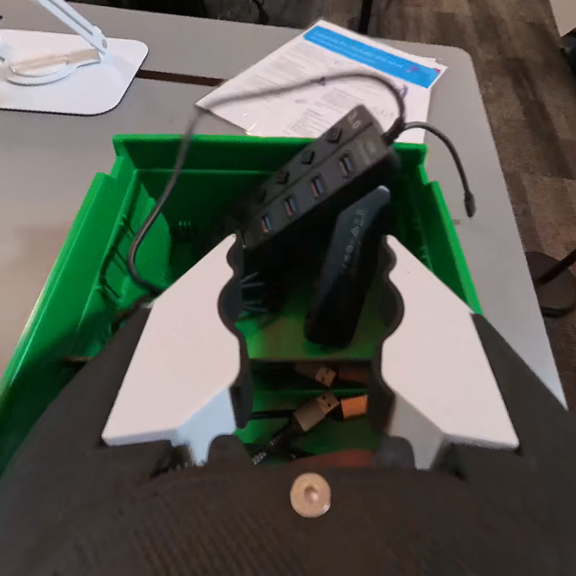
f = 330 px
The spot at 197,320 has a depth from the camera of 4 inches.
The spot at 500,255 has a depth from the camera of 12 inches.
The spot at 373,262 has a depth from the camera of 8 inches.
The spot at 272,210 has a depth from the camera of 8 inches.
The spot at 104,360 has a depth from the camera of 3 inches.
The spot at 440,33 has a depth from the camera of 75 inches.
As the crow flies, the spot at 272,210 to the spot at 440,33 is 97 inches.
